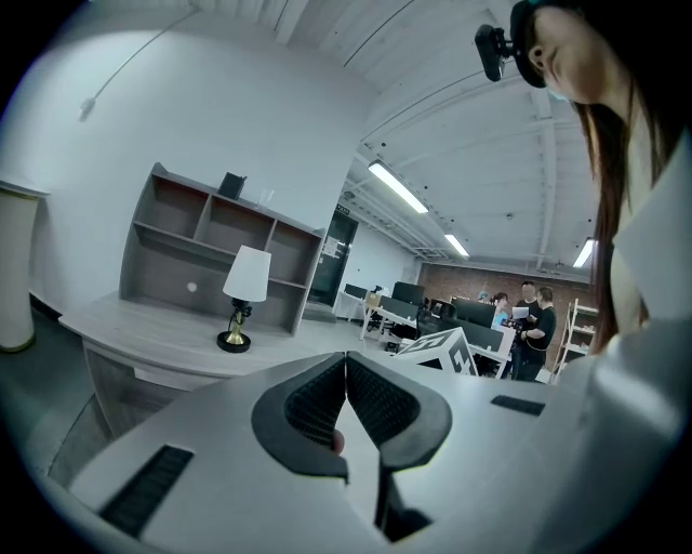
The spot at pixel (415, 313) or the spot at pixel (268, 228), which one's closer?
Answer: the spot at pixel (268, 228)
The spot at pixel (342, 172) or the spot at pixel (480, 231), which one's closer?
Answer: the spot at pixel (342, 172)
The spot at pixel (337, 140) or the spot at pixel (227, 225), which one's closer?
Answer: the spot at pixel (227, 225)
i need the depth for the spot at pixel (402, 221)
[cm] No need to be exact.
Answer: ~304 centimetres
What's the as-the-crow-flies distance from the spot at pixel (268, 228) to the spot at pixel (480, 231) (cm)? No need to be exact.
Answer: ~344 centimetres
